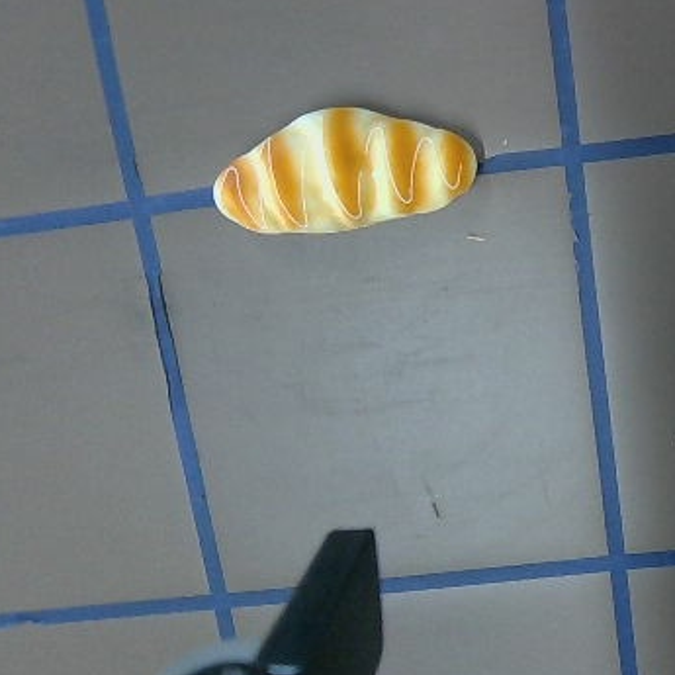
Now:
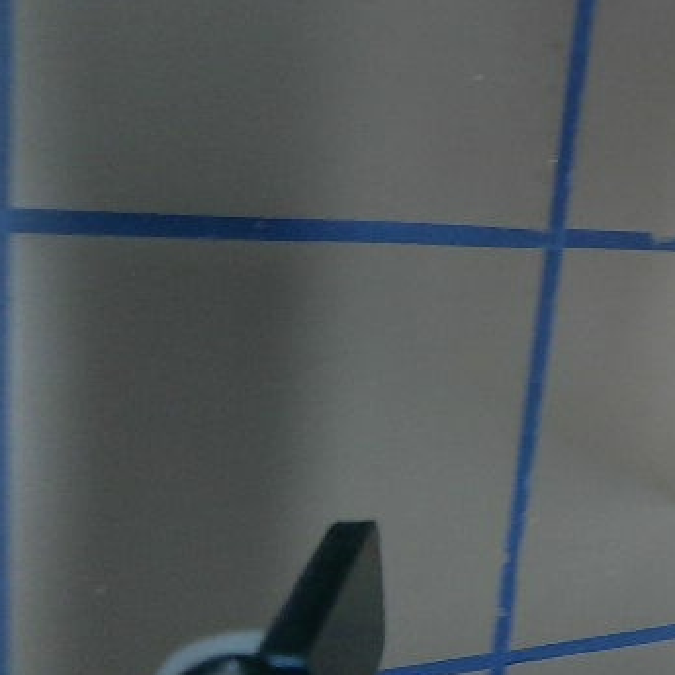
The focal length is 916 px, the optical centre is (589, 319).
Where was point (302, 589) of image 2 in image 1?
on the gripper
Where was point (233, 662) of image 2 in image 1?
on the gripper
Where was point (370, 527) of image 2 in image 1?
on the gripper
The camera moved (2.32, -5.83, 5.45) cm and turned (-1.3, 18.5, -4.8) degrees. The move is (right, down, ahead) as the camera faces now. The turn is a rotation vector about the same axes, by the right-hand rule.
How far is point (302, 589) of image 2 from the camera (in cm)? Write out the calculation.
Same point in image 1: it moves with the camera, so can't triangulate
Depth ≈ 12.2 cm
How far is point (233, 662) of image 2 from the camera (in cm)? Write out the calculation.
Same point in image 1: it moves with the camera, so can't triangulate
Depth ≈ 10.3 cm
